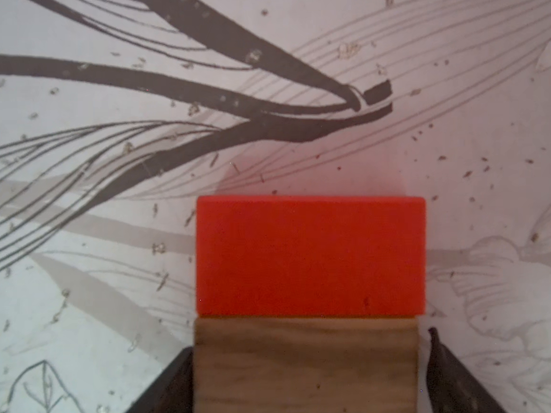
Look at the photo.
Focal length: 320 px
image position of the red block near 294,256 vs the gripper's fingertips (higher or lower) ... higher
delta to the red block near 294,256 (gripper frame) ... left 6 millimeters / up 34 millimeters / forward 4 millimeters
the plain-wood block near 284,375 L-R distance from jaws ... left 8 millimeters
